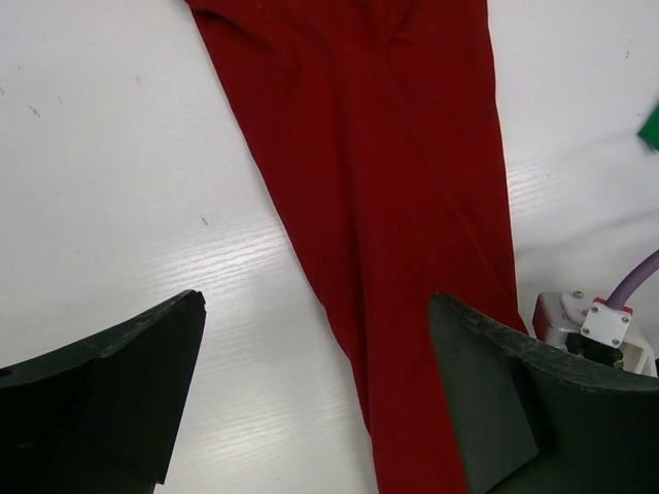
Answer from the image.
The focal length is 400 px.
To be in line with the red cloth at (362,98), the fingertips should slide 3cm to the right.
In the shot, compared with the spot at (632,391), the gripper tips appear higher.
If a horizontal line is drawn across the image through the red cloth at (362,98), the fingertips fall below it.
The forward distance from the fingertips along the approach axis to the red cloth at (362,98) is 19cm.
